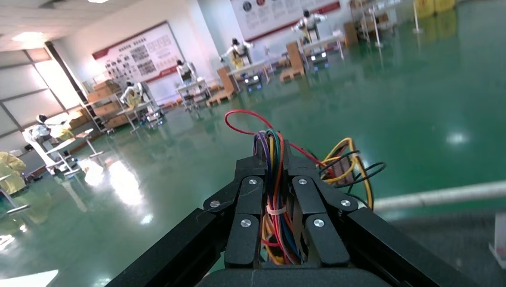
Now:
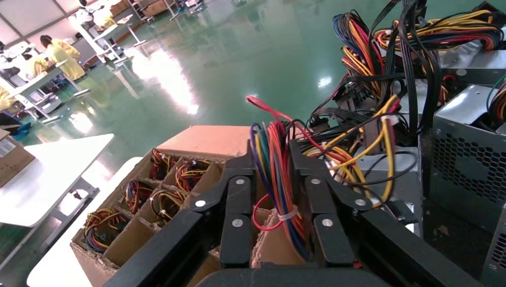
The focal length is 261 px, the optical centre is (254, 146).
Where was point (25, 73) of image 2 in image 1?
out of view
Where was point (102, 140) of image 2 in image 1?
[42, 278]
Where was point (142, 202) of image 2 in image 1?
out of view
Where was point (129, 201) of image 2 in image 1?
out of view
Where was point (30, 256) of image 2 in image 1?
out of view
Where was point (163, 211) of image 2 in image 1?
out of view
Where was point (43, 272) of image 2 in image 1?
out of view
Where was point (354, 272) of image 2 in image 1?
on the gripper
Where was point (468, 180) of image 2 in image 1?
out of view
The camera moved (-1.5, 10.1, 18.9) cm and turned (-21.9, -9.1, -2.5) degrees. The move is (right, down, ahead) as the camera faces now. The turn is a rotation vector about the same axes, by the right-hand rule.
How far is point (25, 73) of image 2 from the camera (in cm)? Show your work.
Match in image 1: out of view, so can't triangulate
Estimated depth ~ 530.5 cm
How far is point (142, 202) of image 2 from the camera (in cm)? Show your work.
Match in image 1: out of view, so can't triangulate
Estimated depth ~ 53.0 cm
